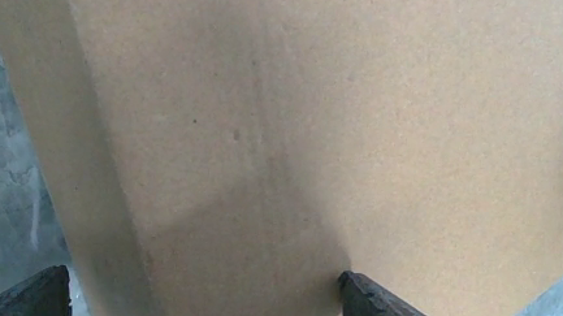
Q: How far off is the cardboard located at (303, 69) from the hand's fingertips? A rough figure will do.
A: roughly 6cm
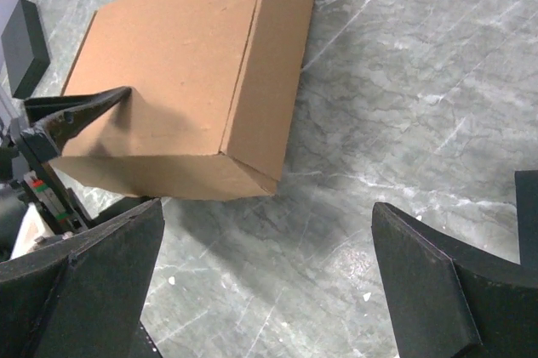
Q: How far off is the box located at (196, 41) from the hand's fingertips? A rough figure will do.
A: roughly 18cm
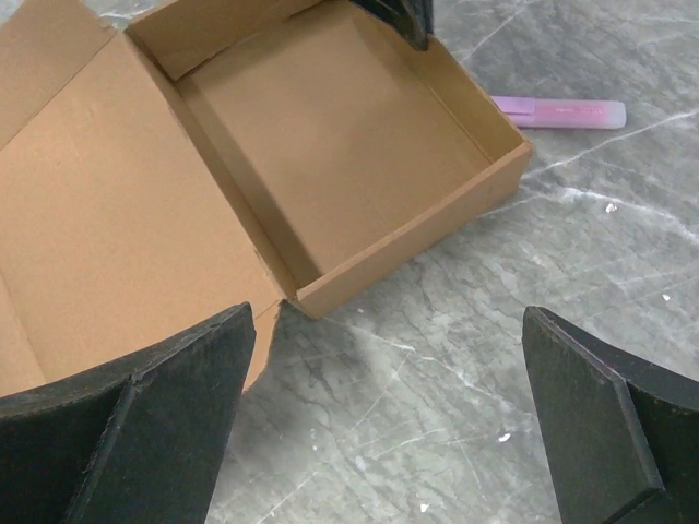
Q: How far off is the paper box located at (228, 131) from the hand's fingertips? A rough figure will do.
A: roughly 31cm
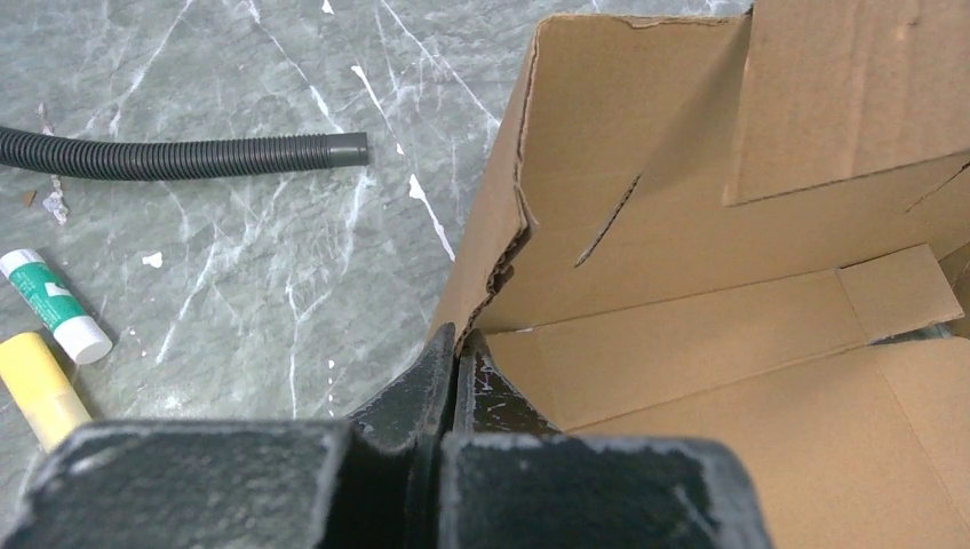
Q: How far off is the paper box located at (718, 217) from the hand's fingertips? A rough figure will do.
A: roughly 15cm
